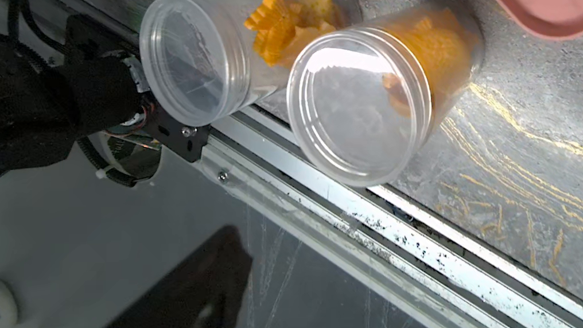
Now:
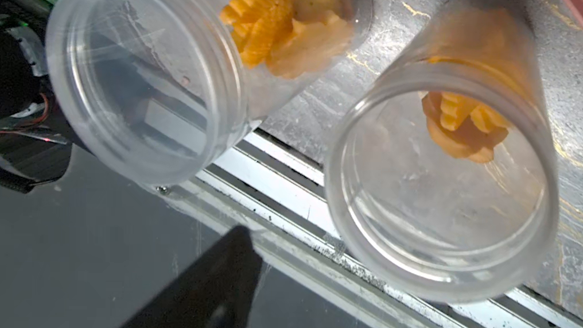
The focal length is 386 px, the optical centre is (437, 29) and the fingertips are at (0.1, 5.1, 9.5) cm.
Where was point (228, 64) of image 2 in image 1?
[240, 54]
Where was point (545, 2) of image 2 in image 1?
[486, 2]
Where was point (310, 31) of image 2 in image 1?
[306, 33]
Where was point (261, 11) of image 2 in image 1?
[273, 21]
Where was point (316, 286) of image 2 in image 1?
[336, 259]
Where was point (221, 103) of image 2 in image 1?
[231, 81]
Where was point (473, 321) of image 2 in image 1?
[464, 289]
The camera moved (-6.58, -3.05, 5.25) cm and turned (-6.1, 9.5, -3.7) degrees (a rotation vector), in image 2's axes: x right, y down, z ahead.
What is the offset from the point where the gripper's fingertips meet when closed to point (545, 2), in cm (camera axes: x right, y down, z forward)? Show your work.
In image 1: (486, 2)
Lens distortion: small
Without the rotation = (486, 2) rotated by (6.1, -9.5, 3.7) degrees = (425, -38)
Shift in x = 425 - 545 = -120 px
Pixels from centre = 425 - 437 = -12 px
Depth = (focal length * move right - pixels from centre * move ahead) / shift = (386 * (-6.58) - (-12) * 5.25) / (-120) = (-2539.88 - (-63)) / (-120) = -2476.88 / (-120) = 20.6 cm
Right of the camera = (x - centre x) * depth / focal length = (545 - 437) * 20.6 / 386 = 5.8 cm
Down from the camera = (y - centre y) * depth / focal length = (2 - 29) * 20.6 / 386 = -1.4 cm
Offset = (right, down, depth) - fingertips = (5.8, -1.4, 20.6) - (0.1, 5.1, 9.5) = (5.7, -6.5, 11.1) cm
Would the fingertips close on that exact spot? no
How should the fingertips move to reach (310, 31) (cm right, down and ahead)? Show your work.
In image 1: (306, 33)
Lens distortion: small
Without the rotation = (306, 33) rotated by (6.1, -9.5, 3.7) degrees = (230, -21)
Shift in x = 230 - 310 = -80 px
Pixels from centre = 230 - 437 = -207 px
Depth = (focal length * move right - pixels from centre * move ahead) / shift = (386 * (-6.58) - (-207) * 5.25) / (-80) = (-2539.88 - (-1086.75)) / (-80) = -1453.13 / (-80) = 18.2 cm
Right of the camera = (x - centre x) * depth / focal length = (310 - 437) * 18.2 / 386 = -6.0 cm
Down from the camera = (y - centre y) * depth / focal length = (31 - 29) * 18.2 / 386 = 0.1 cm
Offset = (right, down, depth) - fingertips = (-6.0, 0.1, 18.2) - (0.1, 5.1, 9.5) = (-6.1, -5.0, 8.7) cm
Would the fingertips close on that exact spot? no
